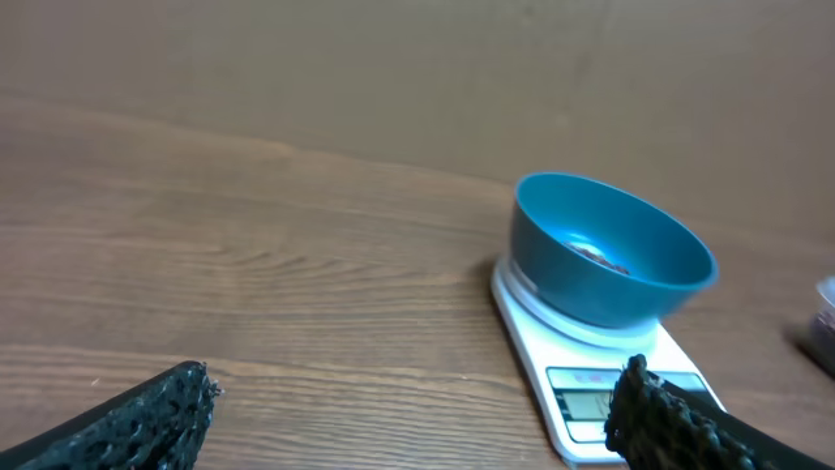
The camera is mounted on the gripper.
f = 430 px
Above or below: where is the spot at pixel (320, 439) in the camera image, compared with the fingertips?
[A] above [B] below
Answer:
B
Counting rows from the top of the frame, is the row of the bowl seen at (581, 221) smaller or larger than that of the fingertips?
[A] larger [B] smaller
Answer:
B
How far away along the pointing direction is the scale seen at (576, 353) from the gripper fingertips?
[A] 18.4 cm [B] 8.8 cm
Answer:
A
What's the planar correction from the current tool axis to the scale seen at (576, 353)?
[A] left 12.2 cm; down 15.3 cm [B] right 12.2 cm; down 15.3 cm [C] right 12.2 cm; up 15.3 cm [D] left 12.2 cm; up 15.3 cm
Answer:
B
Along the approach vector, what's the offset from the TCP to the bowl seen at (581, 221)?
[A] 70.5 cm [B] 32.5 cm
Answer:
B
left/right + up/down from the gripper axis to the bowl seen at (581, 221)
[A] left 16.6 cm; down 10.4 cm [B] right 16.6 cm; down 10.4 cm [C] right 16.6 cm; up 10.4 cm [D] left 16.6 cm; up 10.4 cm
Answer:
B
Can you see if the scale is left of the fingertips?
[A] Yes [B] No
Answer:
B
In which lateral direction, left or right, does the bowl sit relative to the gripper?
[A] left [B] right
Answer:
B
